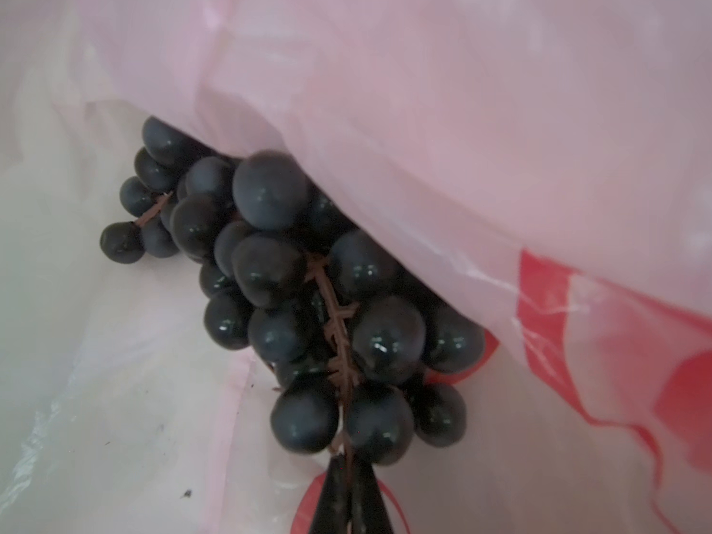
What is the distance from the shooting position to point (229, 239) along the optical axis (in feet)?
0.330

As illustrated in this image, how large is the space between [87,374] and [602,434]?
21.5cm

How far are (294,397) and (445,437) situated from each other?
47mm

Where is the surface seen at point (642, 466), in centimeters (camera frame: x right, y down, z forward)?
(8.6, 5.6, 9.6)

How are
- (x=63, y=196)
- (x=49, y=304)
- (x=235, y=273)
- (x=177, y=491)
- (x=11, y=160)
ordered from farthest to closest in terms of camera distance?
(x=11, y=160)
(x=63, y=196)
(x=49, y=304)
(x=177, y=491)
(x=235, y=273)

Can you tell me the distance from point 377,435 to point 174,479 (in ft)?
0.333

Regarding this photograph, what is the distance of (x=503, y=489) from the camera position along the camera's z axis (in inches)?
3.99

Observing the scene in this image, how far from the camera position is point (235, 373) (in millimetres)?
134

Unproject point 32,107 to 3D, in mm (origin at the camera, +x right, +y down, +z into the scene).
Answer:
(-220, -102, 222)

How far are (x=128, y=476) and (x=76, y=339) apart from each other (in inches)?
2.82

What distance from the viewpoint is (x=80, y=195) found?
0.187 metres

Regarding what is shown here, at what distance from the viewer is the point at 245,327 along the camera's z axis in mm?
105

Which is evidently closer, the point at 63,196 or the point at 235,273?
the point at 235,273

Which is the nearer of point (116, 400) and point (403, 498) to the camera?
point (403, 498)

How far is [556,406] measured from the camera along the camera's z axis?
105 millimetres

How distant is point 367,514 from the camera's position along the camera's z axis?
0.066m

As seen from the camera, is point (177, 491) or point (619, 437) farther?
point (177, 491)

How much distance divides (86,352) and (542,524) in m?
0.204

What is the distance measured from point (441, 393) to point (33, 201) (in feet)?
0.837

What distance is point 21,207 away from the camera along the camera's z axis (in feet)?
0.647

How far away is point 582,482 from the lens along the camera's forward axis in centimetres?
9.8

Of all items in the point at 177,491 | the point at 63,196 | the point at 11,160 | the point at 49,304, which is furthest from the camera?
the point at 11,160

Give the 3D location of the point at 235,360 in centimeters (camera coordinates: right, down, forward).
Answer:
(-5.2, 3.8, 13.5)
